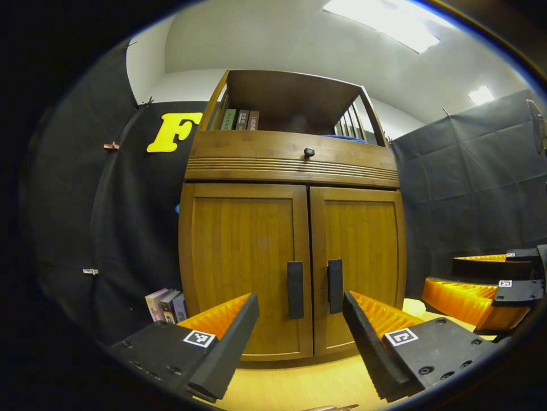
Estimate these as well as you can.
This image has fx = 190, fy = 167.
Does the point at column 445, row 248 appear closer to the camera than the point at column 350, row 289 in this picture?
no
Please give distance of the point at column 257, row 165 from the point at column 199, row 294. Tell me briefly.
Looks like 346 mm.
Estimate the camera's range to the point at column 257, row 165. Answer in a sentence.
The camera is 401 mm from the point at column 257, row 165.
